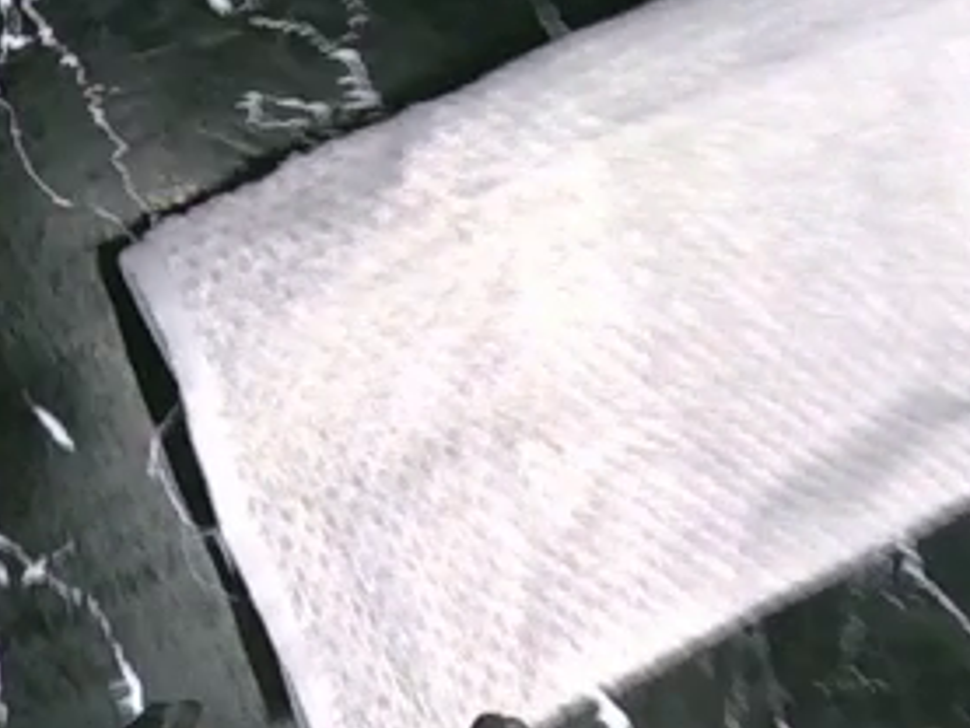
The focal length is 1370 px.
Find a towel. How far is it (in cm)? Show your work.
Location: (698, 292)
Edge pixels: (633, 12), (874, 556)
Apparent size = √((874 − 633)² + (556 − 12)²) = 595 px
Physical size ≈ 12.6 cm
Depth = focal length × physical size / apparent size = 1370 × 12.6 / 595 = 29.0 cm
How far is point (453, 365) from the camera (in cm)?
26.9
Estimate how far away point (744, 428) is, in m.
0.29
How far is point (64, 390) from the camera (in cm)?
26.2
